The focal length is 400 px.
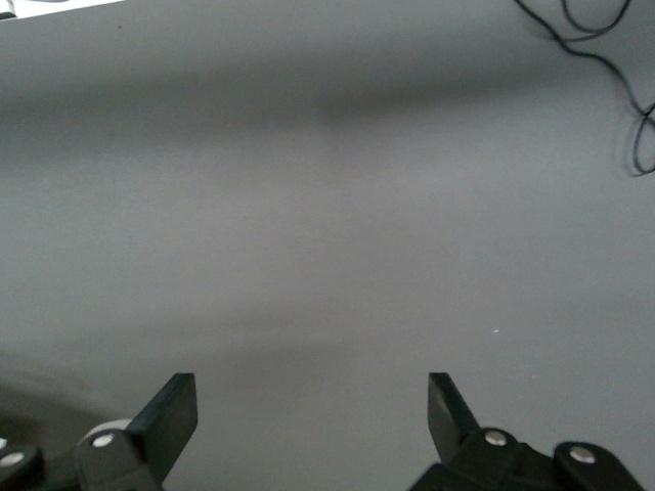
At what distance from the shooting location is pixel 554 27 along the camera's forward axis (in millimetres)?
488

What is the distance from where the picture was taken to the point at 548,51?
49.2 centimetres

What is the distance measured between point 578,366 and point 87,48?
2.610 feet

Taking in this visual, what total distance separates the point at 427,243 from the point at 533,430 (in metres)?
0.309

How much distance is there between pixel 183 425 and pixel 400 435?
0.502 metres

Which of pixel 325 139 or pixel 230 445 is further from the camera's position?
pixel 230 445

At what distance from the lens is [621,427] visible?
21.57 inches

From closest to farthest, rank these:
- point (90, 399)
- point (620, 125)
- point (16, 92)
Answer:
point (620, 125) < point (16, 92) < point (90, 399)

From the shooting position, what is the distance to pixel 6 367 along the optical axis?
596 mm

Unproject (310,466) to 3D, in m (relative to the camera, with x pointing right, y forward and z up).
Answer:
(-0.029, 0.585, -0.327)

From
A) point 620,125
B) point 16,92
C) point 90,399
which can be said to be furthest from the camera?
point 90,399

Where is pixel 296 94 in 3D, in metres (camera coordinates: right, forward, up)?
(-0.044, 0.517, 0.200)

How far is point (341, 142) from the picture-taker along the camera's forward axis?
1.710 feet

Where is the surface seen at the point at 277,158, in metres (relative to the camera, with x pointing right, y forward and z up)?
(-0.070, 0.529, 0.119)

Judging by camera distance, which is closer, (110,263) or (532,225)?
(532,225)

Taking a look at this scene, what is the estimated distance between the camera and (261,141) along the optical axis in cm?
52.8

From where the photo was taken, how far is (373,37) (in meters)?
0.502

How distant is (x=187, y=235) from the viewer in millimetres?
551

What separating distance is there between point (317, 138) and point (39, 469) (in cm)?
47.2

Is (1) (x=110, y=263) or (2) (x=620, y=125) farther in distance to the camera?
(1) (x=110, y=263)

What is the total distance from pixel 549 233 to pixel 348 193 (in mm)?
270

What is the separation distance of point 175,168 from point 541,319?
0.541 meters

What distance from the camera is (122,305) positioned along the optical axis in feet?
1.872
